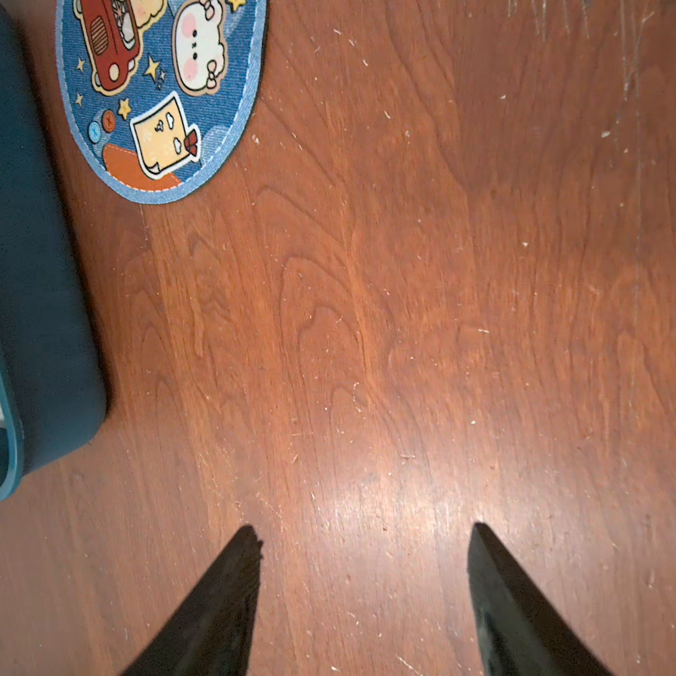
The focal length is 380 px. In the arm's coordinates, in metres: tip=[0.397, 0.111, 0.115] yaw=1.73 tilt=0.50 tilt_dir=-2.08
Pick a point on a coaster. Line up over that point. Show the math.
Coaster: pixel (156, 62)
Going straight down, the gripper lands at: (452, 410)
Offset right in the picture ~ -0.183 m
Offset up in the picture ~ 0.177 m
Picture right, in the arm's axes = (cos(yaw), sin(yaw)) = (cos(1.73), sin(1.73)) = (-0.159, 0.987)
Picture up, in the arm's axes = (-sin(yaw), cos(yaw)) = (-0.987, -0.159)
Move = offset right * picture right + offset up * picture up = -0.183 * (-0.159, 0.987) + 0.177 * (-0.987, -0.159) = (-0.146, -0.209) m
Goal = tip + move = (0.397, 0.111) + (-0.146, -0.209) = (0.251, -0.098) m
Distance to move = sqrt((-0.146)**2 + (-0.209)**2) = 0.255 m
Lined up before moving (within 0.02 m)? 0.255 >= 0.02, so no
